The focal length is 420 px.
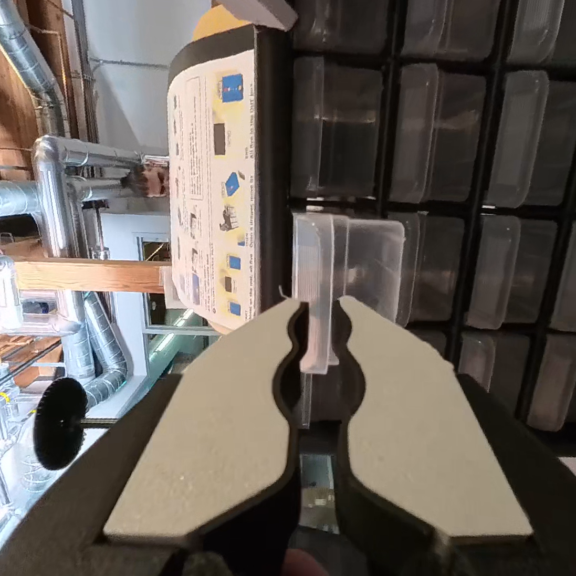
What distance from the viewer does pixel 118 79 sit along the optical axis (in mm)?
4433

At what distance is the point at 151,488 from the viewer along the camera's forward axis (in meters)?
0.068

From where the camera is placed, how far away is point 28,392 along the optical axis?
357.7cm

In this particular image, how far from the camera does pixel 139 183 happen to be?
3809 millimetres

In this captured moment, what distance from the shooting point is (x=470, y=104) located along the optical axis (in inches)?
7.68

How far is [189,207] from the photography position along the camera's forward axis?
55.1cm

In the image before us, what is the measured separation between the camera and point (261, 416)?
8.1 centimetres

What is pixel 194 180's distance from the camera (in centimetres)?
52.8
